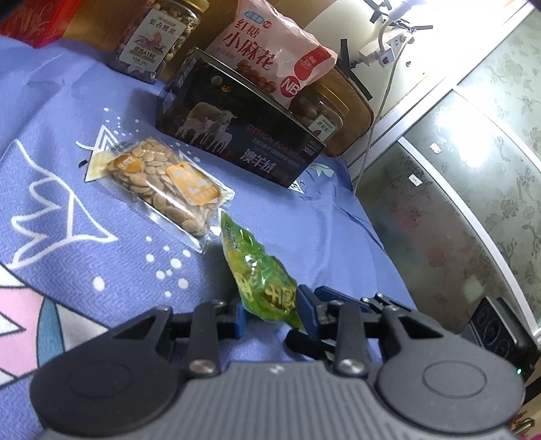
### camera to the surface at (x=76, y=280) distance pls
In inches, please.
It's 3.2 inches away.

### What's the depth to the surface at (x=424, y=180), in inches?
It's about 23.7 inches away.

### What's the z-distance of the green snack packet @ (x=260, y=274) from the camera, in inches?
It's 5.8 inches away.

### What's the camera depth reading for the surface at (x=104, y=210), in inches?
Somewhere near 4.7 inches.

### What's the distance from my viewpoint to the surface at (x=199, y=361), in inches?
Maybe 2.4 inches.

